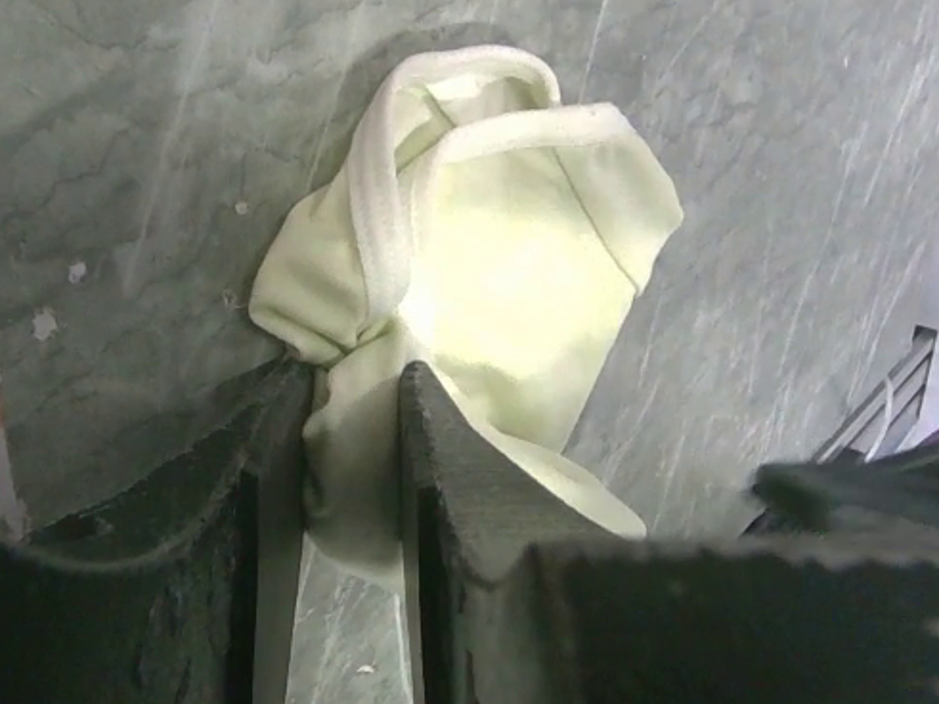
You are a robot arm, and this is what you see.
### What lateral offset separates the cloth at pixel (x=458, y=261) from the gripper's fingertips in meters? A rough figure will do. Format: JSON Positive means right.
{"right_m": 0.02}

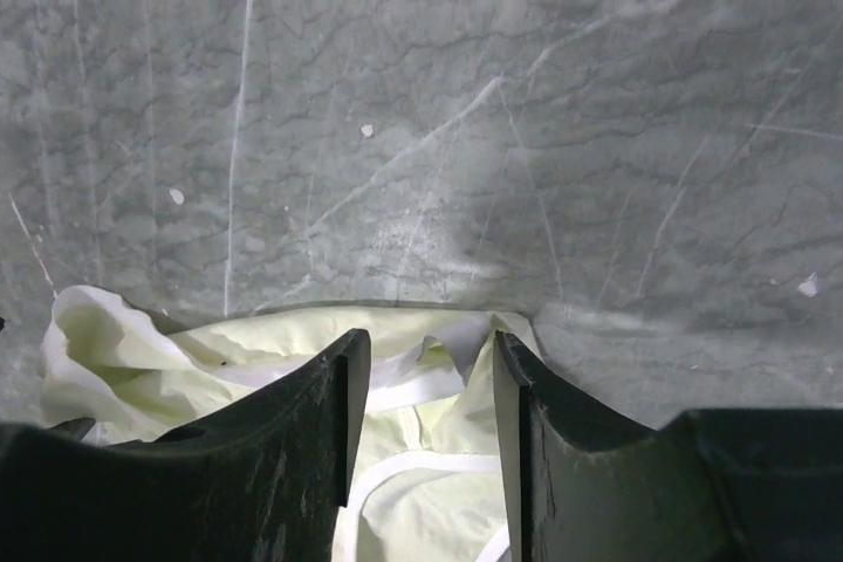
### What lateral offset separates the cloth at pixel (x=141, y=379) from the gripper's fingertips in meters? A rough figure will do. Format: JSON Count right as positive.
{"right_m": -0.15}

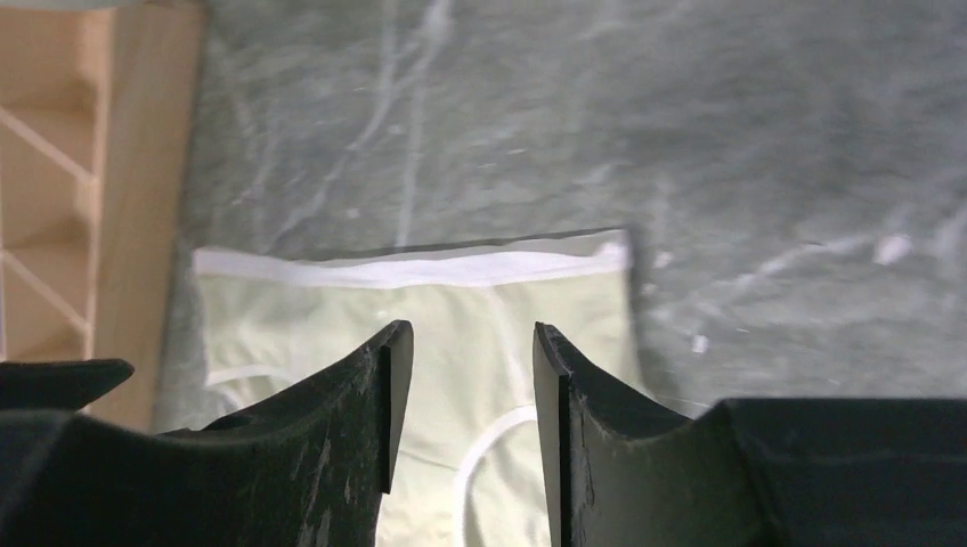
### What lateral offset separates the pale yellow white-trimmed underwear at pixel (x=293, y=312) from the gripper's fingertips in meters? A rough figure will do. Format: JSON Positive means right.
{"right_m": -0.12}

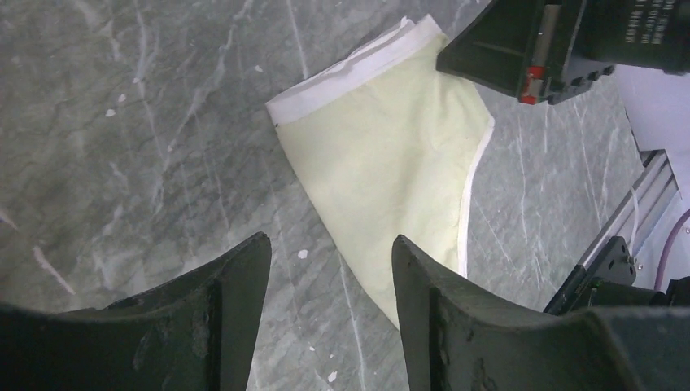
### What lateral offset separates the cloth at pixel (x=384, y=124) from the gripper's fingertips in meters? A rough figure will do. Format: JSON Count right as positive.
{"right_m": 0.04}

